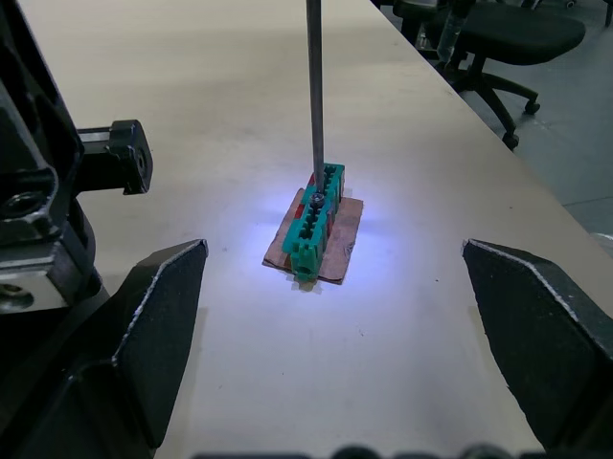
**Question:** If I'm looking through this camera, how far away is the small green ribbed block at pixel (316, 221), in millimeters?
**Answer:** The small green ribbed block at pixel (316, 221) sits about 121 mm away.

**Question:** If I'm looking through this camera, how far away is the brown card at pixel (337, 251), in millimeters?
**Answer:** The brown card at pixel (337, 251) sits about 129 mm away.

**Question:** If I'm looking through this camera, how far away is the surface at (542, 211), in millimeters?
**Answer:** The surface at (542, 211) sits about 143 mm away.

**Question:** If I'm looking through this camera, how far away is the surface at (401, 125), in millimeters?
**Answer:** The surface at (401, 125) sits about 188 mm away.

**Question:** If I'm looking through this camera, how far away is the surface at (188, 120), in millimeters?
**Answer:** The surface at (188, 120) sits about 189 mm away.

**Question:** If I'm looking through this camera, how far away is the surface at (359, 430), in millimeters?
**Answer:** The surface at (359, 430) sits about 90 mm away.

